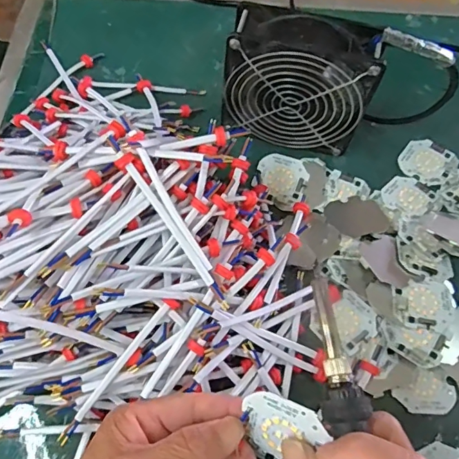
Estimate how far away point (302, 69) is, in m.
0.372
